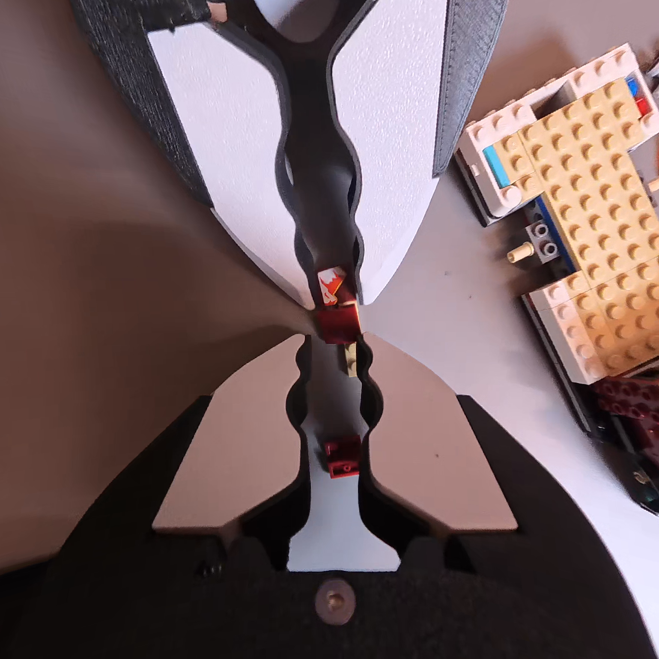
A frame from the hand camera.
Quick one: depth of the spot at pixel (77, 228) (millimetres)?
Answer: 162mm
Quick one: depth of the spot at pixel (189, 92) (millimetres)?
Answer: 93mm
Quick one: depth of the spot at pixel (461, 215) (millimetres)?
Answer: 153mm
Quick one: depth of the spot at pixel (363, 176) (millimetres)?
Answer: 105mm
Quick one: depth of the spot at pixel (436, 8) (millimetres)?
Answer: 82mm
